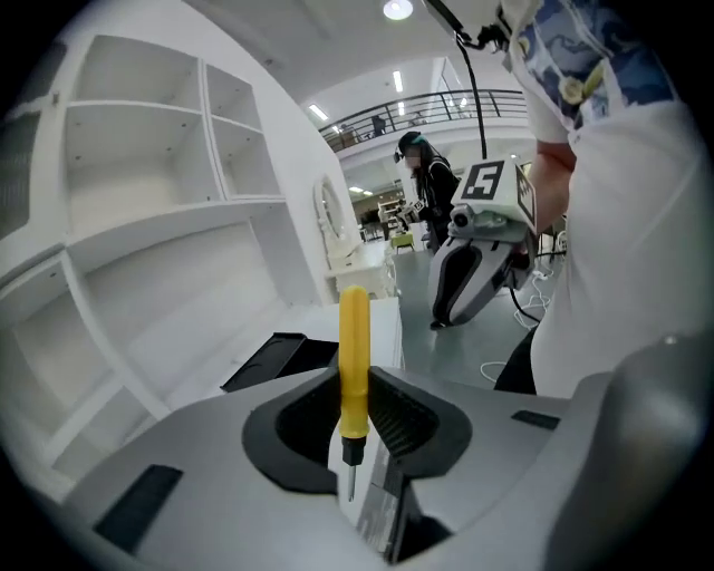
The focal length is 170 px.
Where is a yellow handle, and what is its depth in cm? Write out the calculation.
Location: (353, 300)
Endpoints: (338, 361), (369, 361)
Size in pixels = 369 - 338 = 31 px
Real size ≈ 2.0 cm
Distance from the camera = focal length · real size / size in pixels = 170 · 2.0 / 31 = 11.0 cm
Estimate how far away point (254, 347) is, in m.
0.588
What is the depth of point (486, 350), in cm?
119.8
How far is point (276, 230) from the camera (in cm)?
69.6
